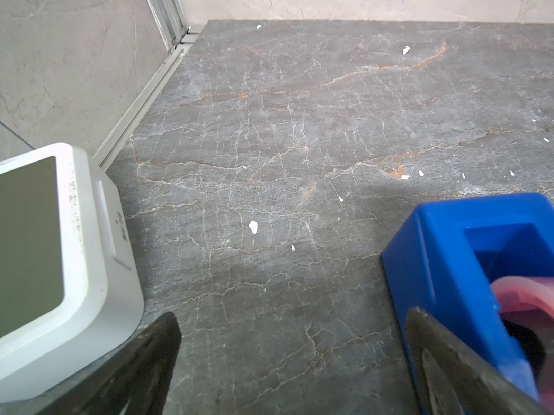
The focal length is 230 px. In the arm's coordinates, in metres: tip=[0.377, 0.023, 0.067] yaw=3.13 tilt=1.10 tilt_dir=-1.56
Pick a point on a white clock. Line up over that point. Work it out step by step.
White clock: pixel (33, 251)
Spot straight below the gripper: (296, 345)
Gap right in the image ≈ -0.142 m
Gap up in the image ≈ 0.037 m
Image right, in the arm's axes = (cos(yaw), sin(yaw)) = (cos(3.13), sin(3.13)) = (-1.000, 0.012)
Image up, in the arm's axes = (-sin(yaw), cos(yaw)) = (-0.012, -1.000)
Move = gap right * image right + gap up * image up = -0.142 * (-1.000, 0.012) + 0.037 * (-0.012, -1.000) = (0.142, -0.039) m
Target = tip + move = (0.377, 0.023) + (0.142, -0.039) = (0.519, -0.016) m
Distance to move = sqrt(0.142^2 + (-0.039)^2) = 0.147 m
Lined up before moving (within 0.02 m)? 0.147 >= 0.02, so no
